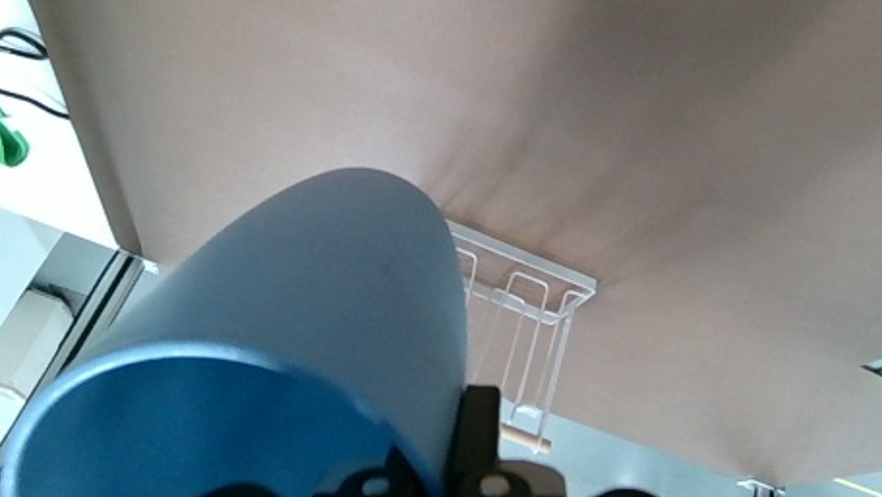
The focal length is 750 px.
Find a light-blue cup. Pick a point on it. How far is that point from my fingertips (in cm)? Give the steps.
Where the fingertips would meet: pixel (458, 430), depth ≈ 16.4 cm
Light-blue cup: pixel (298, 349), depth ≈ 12.5 cm
Forward = object depth - fingertip depth = 12.5 - 16.4 = -3.9 cm
Right of the fingertips ≈ -2.4 cm
Down from the fingertips ≈ -2.8 cm
Total distance = √(forward² + right² + down²) = √((-3.9)² + (-2.4)² + (-2.8)²) = 5.4 cm
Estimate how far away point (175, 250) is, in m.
1.137
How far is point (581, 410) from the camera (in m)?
1.256
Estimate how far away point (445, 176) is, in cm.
73.5
